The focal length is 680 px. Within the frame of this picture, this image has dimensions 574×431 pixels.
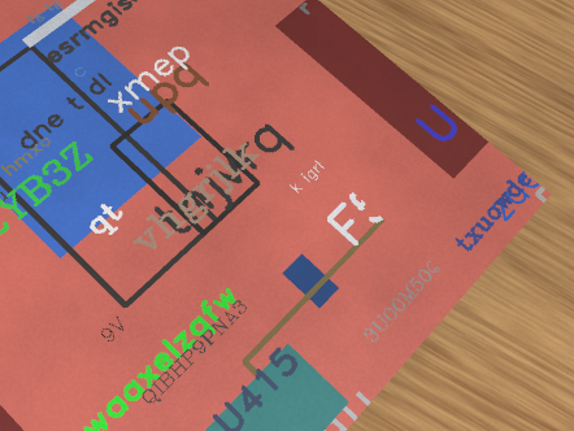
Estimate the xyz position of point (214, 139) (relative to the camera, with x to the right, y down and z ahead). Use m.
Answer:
(-0.022, -0.024, 0.215)

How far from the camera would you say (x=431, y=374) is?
0.20 m

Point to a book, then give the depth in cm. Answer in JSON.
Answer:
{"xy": [147, 201], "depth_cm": 20.8}

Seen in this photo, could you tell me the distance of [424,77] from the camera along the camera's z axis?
9.30 inches

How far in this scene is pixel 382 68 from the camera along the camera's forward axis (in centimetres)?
22.5

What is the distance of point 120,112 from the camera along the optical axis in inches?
8.57

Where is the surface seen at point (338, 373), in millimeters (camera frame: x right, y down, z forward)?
(15, 44, 192)

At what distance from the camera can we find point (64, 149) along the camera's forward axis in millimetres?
213

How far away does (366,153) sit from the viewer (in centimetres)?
21.5

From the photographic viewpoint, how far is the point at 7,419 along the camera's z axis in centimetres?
18.7

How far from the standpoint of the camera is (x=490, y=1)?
0.813 ft
